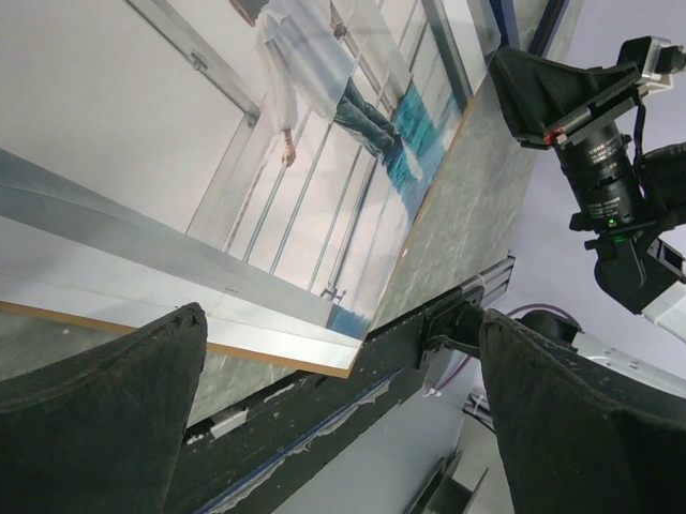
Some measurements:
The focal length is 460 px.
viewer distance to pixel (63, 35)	14.8 cm.
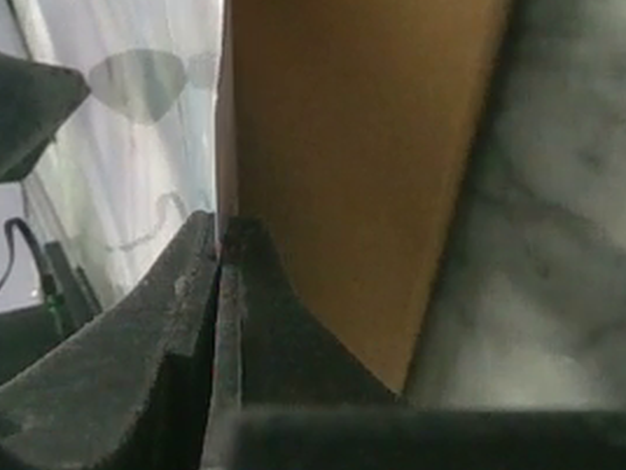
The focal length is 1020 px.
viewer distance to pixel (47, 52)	53.9 cm.
